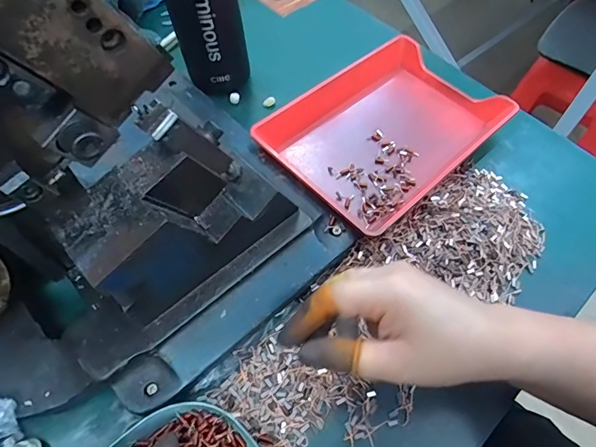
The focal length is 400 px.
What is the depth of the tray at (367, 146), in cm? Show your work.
Edges: (358, 229), (507, 97)
Actual span: about 22.0 cm
Span in pixels = sqrt((507 - 358)^2 + (229 - 97)^2) = 199 px
Distance from the camera = focal length * actual span / span in pixels = 400 * 22.0 / 199 = 44.2 cm
